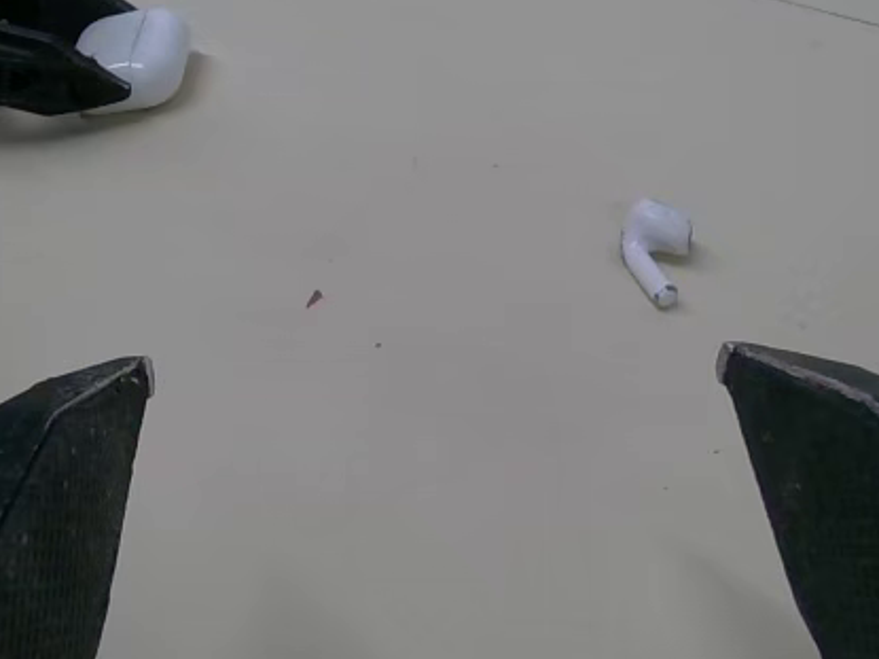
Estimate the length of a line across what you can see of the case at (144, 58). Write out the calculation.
True span ≈ 3.2 cm
Edges: (100, 65), (189, 53)
Span in pixels = sqrt((189 - 100)^2 + (65 - 53)^2) = 90 px
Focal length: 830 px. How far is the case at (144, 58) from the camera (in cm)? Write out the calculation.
Distance = focal length * true span / span in pixels = 830 * 3.2 / 90 = 29.5 cm
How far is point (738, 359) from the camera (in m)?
0.102
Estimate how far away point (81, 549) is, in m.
0.079
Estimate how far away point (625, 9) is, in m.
0.322
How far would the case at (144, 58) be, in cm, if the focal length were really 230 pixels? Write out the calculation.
Distance = focal length * true span / span in pixels = 230 * 3.2 / 90 = 8.2 cm
